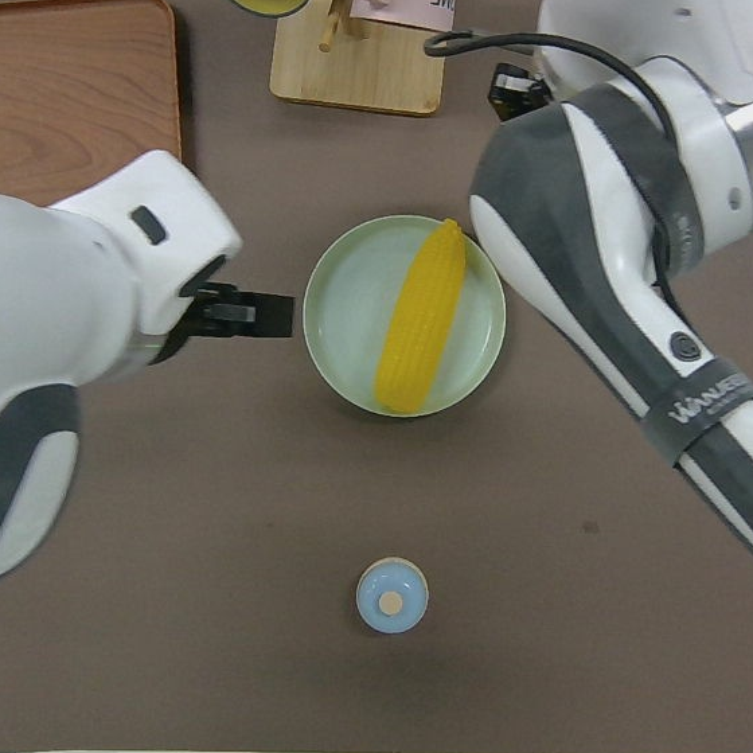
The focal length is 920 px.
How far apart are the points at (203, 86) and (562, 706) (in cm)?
65.9
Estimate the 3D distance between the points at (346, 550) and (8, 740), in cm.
33.6
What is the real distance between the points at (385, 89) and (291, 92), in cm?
8.9
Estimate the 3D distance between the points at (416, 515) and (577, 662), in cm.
19.4
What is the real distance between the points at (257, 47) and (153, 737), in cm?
63.8
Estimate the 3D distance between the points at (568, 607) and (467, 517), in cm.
12.2
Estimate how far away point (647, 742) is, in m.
0.817
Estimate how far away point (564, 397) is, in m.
0.845
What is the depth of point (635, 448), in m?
0.843
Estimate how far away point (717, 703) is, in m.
0.818
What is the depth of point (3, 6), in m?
0.871
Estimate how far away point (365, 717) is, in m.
0.818
